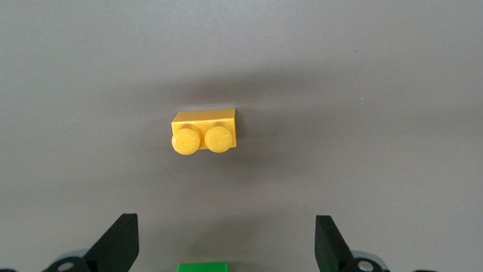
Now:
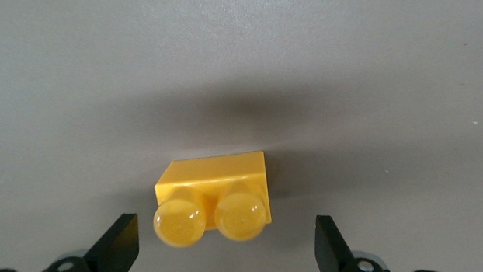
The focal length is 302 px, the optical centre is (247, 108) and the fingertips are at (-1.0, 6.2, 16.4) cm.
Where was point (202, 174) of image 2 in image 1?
[197, 118]
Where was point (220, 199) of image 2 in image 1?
[207, 130]
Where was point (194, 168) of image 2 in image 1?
[193, 115]
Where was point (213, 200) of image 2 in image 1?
[204, 132]
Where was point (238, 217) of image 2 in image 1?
[217, 139]
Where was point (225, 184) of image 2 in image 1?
[211, 123]
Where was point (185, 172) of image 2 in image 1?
[188, 117]
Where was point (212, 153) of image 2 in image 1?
[203, 108]
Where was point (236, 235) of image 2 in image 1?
[216, 149]
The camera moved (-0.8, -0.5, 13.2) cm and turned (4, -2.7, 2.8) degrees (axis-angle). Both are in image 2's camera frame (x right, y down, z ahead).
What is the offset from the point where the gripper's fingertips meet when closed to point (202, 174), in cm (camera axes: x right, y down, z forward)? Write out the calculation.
In image 1: (197, 118)
Lens distortion: small
With the camera's turn undone = (197, 118) rotated by (-4, 2.7, -2.8) degrees = (212, 141)
Parallax in y = 141 - 174 = -33 px
Pixels from centre = 141 - 108 = 33 px
Depth = (focal length * move down - pixels from centre * move ahead) / parallax = (302 * (-0.5) - 33 * 13.2) / (-33) = (-151 - 435.6) / (-33) = -586.6 / (-33) = 17.8 cm
Right of the camera = (x - centre x) * depth / focal length = (202 - 247) * 17.8 / 302 = -2.7 cm
Down from the camera = (y - centre y) * depth / focal length = (174 - 108) * 17.8 / 302 = 3.9 cm
Offset = (right, down, depth) - fingertips = (-2.7, 3.9, 17.8) - (-1.0, 6.2, 16.4) = (-1.7, -2.3, 1.4) cm
Between the fingers? no
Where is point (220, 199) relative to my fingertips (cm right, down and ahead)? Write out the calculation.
In image 1: (207, 130)
Lens distortion: small
With the camera's turn undone = (207, 130) rotated by (-4, 2.7, -2.8) degrees = (223, 153)
Parallax in y = 153 - 199 = -46 px
Pixels from centre = 153 - 108 = 45 px
Depth = (focal length * move down - pixels from centre * move ahead) / parallax = (302 * (-0.5) - 45 * 13.2) / (-46) = (-151 - 594) / (-46) = -745 / (-46) = 16.2 cm
Right of the camera = (x - centre x) * depth / focal length = (220 - 247) * 16.2 / 302 = -1.4 cm
Down from the camera = (y - centre y) * depth / focal length = (199 - 108) * 16.2 / 302 = 4.9 cm
Offset = (right, down, depth) - fingertips = (-1.4, 4.9, 16.2) - (-1.0, 6.2, 16.4) = (-0.4, -1.3, -0.2) cm
Between the fingers? maybe
